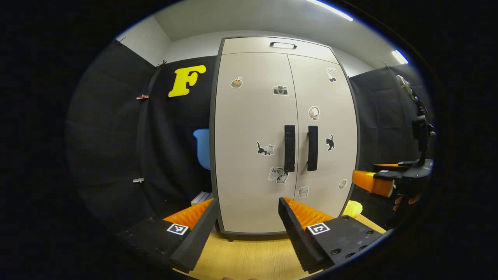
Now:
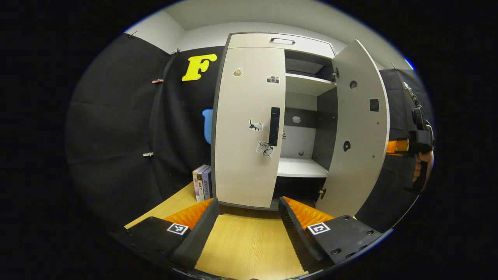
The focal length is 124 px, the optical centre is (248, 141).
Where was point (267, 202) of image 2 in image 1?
[283, 228]
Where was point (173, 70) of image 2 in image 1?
[159, 85]
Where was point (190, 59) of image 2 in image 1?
[176, 71]
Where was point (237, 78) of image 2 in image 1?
[236, 89]
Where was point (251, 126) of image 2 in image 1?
[260, 150]
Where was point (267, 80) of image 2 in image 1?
[274, 91]
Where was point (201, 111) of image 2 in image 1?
[192, 131]
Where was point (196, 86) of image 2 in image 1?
[185, 102]
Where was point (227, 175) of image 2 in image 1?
[234, 208]
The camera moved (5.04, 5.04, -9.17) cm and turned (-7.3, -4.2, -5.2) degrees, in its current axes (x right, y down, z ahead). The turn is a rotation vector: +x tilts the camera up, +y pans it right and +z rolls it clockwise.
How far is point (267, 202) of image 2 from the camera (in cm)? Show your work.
In image 1: (283, 228)
Lens distortion: too large to triangulate
Depth ≈ 50.4 cm
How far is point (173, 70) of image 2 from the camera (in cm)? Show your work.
In image 1: (159, 85)
Lens distortion: too large to triangulate
Depth ≈ 79.9 cm
